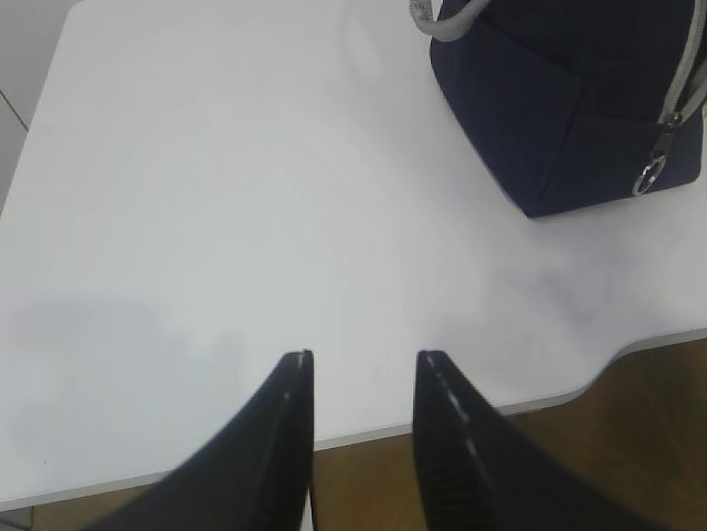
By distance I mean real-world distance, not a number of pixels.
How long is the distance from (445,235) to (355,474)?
7.06 inches

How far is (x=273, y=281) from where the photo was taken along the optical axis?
0.385 metres

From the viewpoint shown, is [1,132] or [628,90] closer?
[628,90]

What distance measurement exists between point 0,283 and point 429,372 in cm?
40.0

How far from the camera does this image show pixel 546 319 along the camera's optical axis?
0.353 meters

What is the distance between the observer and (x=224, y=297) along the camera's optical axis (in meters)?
0.379

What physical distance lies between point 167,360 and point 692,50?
352mm

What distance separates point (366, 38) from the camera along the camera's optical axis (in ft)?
1.934

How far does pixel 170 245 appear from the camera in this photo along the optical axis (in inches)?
16.27

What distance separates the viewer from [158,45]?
60.1 centimetres

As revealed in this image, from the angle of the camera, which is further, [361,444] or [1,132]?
[1,132]

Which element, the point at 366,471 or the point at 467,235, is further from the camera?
the point at 467,235

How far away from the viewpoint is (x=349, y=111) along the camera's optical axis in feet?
1.669

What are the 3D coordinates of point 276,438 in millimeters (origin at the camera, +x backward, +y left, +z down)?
(-82, 11, 29)

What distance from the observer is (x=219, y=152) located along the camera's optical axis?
480 millimetres

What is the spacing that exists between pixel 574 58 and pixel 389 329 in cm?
19.4

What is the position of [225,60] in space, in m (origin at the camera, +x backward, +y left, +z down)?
(-0.576, 0.135, -0.197)

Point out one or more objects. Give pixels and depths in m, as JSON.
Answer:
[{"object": "lunch bag", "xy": [552, 100], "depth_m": 0.328}]
